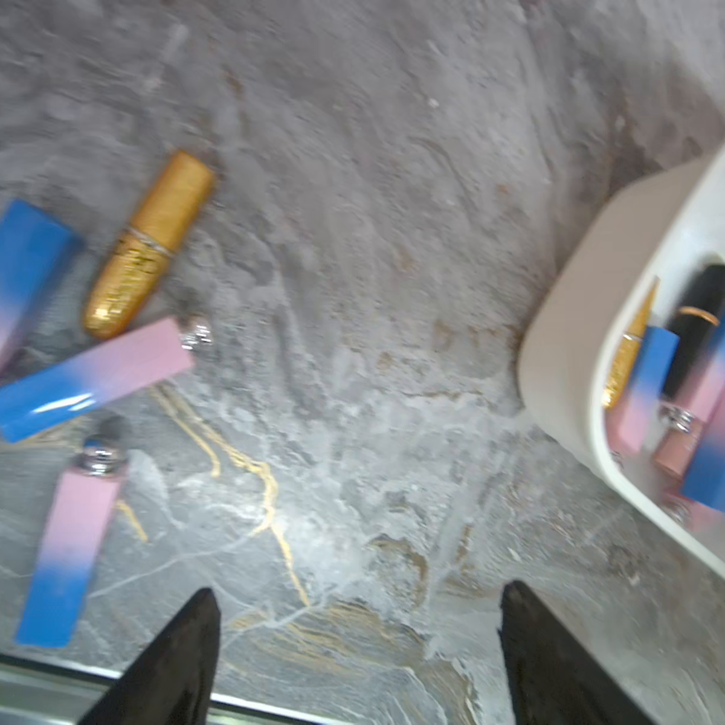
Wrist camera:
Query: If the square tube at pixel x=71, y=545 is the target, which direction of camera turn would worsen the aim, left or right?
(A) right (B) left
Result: A
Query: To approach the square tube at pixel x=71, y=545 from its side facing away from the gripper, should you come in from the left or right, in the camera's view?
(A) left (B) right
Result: A
